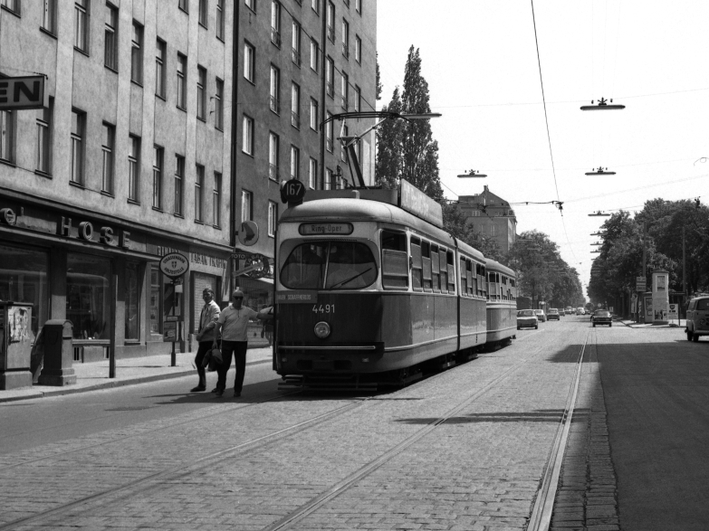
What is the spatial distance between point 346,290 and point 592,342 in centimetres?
2556

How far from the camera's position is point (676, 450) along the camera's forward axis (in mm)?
9593

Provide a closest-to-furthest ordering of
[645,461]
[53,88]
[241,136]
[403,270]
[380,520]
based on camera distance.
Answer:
[380,520], [645,461], [403,270], [53,88], [241,136]

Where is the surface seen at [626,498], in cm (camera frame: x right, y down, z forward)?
(194, 167, 720)

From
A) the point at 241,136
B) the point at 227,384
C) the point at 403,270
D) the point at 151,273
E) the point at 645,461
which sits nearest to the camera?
the point at 645,461

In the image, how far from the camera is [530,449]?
9.65 m

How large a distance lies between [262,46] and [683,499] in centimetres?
3462

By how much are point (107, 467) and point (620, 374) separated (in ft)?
45.7

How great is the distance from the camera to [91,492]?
24.4ft

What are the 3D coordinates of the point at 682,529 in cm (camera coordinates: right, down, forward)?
(201, 162, 617)

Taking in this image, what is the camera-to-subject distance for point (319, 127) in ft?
160

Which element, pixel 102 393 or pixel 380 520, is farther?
pixel 102 393

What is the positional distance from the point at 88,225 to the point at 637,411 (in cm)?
1557

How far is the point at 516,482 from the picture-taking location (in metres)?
7.81

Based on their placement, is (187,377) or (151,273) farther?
(151,273)

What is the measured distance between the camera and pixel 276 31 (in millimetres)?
42073

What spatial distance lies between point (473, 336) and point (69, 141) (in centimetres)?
1094

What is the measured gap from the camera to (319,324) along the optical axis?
15296 millimetres

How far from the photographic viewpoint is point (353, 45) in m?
56.0

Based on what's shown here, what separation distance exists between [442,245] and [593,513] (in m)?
13.7

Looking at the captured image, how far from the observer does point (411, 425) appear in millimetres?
11610

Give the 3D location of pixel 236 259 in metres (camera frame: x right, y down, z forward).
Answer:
(-3.32, -0.18, 28.65)
